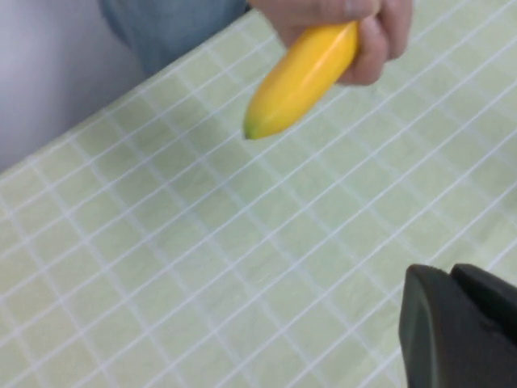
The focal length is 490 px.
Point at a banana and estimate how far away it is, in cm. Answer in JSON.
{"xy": [311, 66], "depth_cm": 27.6}
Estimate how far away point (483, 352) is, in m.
0.073
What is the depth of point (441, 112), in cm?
54.3
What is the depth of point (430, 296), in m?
0.094
